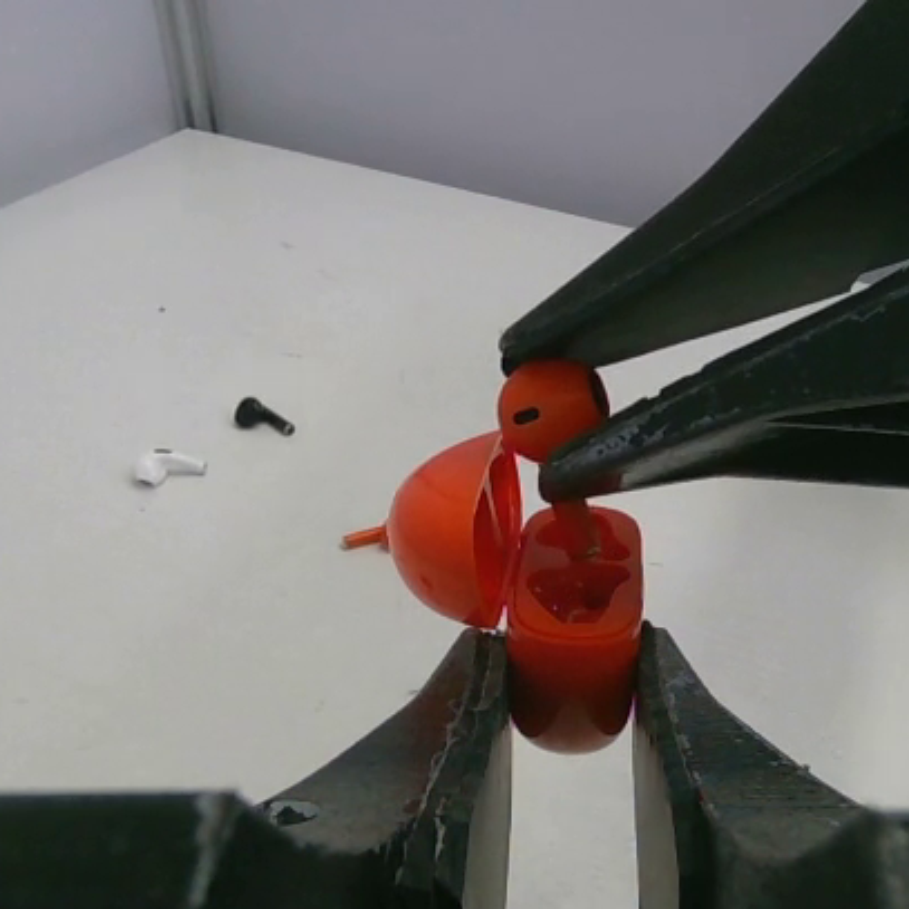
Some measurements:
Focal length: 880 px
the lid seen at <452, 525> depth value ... 12.8 cm
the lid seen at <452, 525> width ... 2.1 cm
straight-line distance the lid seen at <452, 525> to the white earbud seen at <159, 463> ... 35.0 cm
